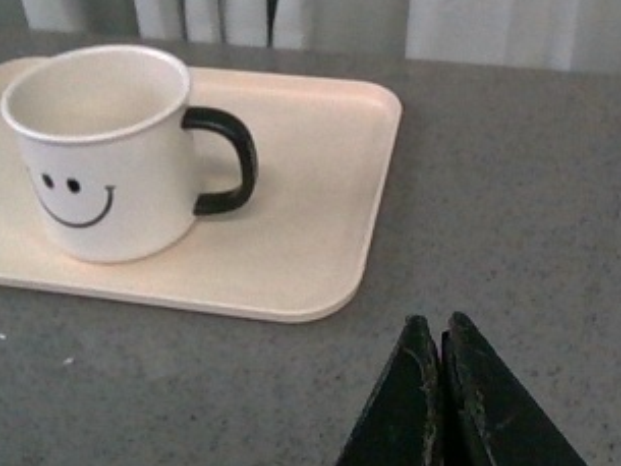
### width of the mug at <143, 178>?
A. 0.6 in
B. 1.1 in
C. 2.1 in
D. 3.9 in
D

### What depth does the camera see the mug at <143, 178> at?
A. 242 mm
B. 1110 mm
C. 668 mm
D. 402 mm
D

